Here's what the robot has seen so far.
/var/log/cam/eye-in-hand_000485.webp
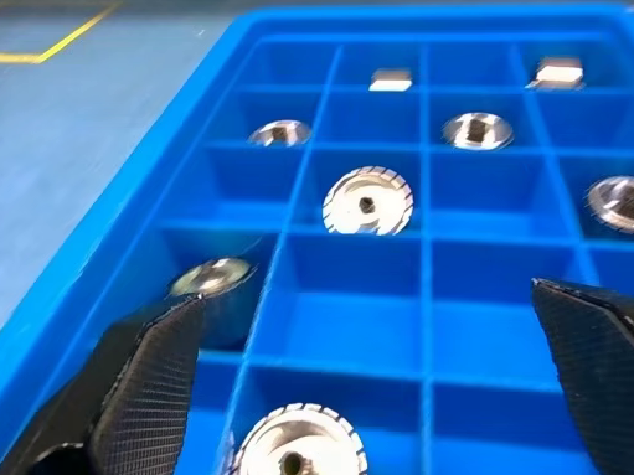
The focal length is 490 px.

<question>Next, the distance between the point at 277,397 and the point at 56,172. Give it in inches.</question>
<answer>9.2 inches.</answer>
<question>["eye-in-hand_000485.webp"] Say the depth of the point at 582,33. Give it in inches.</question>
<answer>10.2 inches.</answer>
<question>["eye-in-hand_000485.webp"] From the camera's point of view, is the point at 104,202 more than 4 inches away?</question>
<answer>Yes.</answer>
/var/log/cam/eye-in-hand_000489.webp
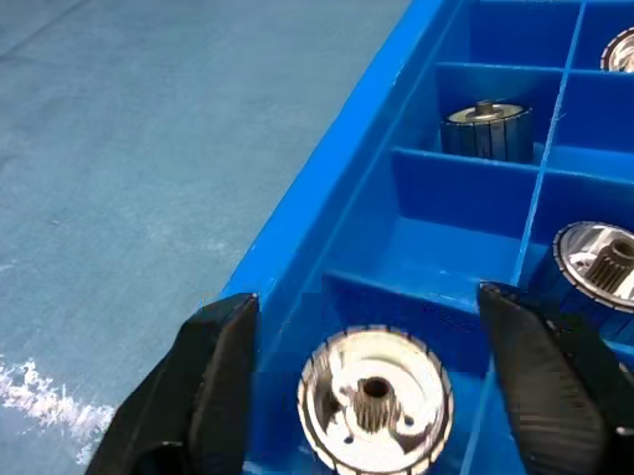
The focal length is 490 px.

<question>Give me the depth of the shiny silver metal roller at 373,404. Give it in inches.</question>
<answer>5.1 inches.</answer>
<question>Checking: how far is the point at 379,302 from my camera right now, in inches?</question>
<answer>5.9 inches.</answer>
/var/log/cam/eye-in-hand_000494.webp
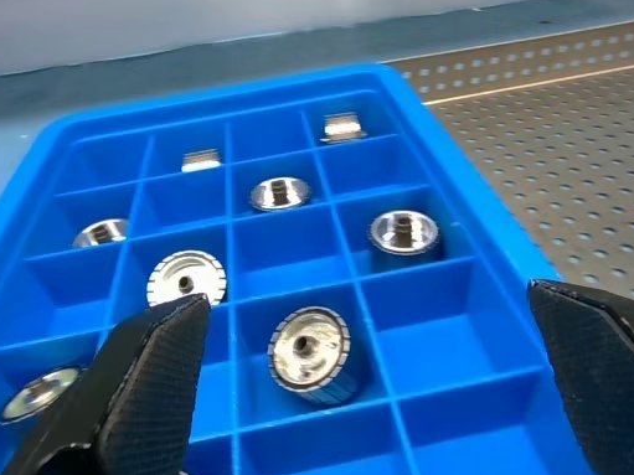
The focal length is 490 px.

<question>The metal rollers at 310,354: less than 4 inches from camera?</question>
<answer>No.</answer>
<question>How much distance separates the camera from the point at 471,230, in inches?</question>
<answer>7.7 inches.</answer>
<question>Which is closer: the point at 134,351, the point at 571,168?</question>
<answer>The point at 134,351.</answer>
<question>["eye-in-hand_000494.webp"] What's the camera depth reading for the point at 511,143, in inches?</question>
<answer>13.4 inches.</answer>
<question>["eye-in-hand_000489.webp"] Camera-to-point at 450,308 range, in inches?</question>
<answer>5.6 inches.</answer>
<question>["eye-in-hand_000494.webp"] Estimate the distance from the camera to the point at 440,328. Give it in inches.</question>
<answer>8.4 inches.</answer>
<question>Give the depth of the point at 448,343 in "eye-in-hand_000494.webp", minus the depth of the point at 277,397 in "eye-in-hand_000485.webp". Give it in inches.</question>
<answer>2.2 inches.</answer>
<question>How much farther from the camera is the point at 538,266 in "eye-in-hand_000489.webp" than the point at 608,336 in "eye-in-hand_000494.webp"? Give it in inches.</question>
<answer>3.5 inches.</answer>
